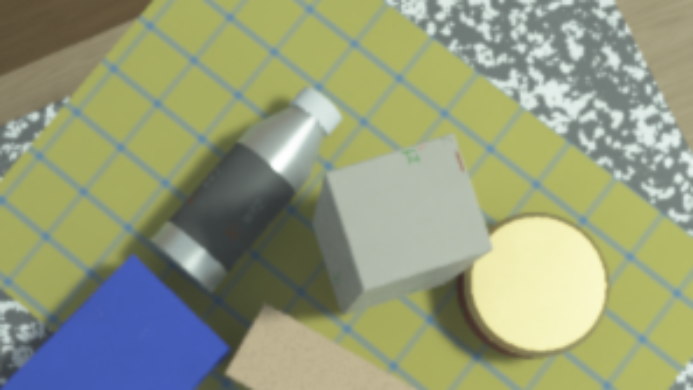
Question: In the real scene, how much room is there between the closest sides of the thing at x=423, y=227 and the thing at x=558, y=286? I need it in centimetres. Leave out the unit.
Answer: 0.7

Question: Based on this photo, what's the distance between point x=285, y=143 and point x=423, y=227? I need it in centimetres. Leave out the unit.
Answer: 14.3

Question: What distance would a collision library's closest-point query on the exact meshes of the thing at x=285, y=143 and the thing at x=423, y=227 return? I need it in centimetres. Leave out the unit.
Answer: 1.7

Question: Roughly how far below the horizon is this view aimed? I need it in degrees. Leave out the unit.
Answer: 79

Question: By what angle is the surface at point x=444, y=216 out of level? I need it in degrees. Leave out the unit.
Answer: 0

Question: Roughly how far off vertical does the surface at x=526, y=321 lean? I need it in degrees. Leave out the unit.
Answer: 90

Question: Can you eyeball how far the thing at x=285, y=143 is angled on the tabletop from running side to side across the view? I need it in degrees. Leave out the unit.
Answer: 50

